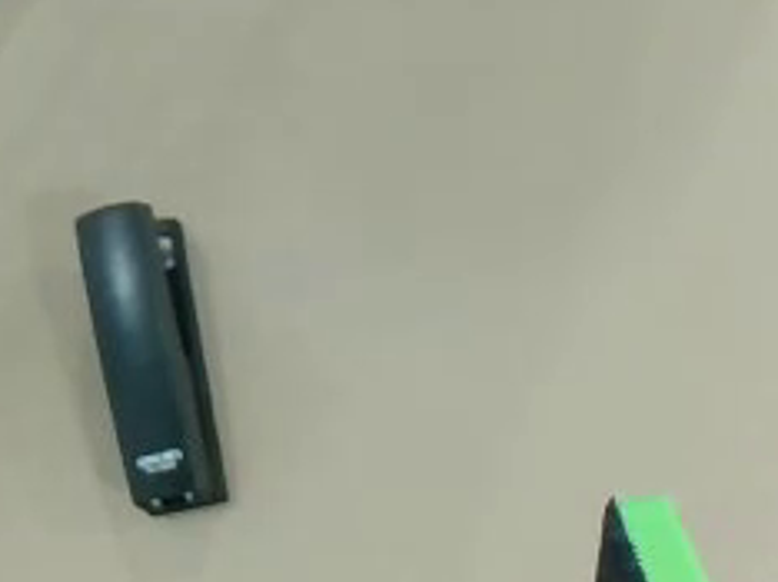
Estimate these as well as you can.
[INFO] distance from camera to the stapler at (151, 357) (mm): 439
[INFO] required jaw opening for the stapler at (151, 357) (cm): 4
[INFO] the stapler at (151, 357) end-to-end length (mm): 115
